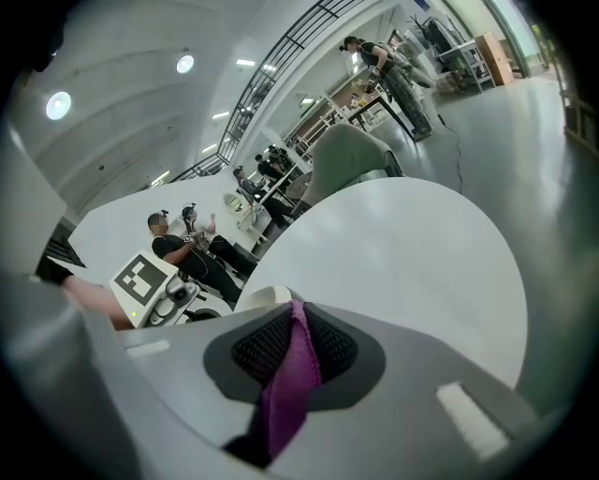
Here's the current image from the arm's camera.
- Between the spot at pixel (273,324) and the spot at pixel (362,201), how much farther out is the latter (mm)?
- Behind the spot at pixel (273,324), at a greater camera distance, sits the spot at pixel (362,201), by 146 mm.
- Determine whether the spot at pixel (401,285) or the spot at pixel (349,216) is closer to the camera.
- Weighing the spot at pixel (401,285) against the spot at pixel (349,216) for camera distance, the nearer is the spot at pixel (401,285).
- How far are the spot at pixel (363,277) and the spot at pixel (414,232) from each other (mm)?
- The real-world distance between the spot at pixel (363,277) and the spot at pixel (414,232) is approximately 75 mm.
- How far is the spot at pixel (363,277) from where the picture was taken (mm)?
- The spot at pixel (363,277) appears at a camera distance of 149 mm.
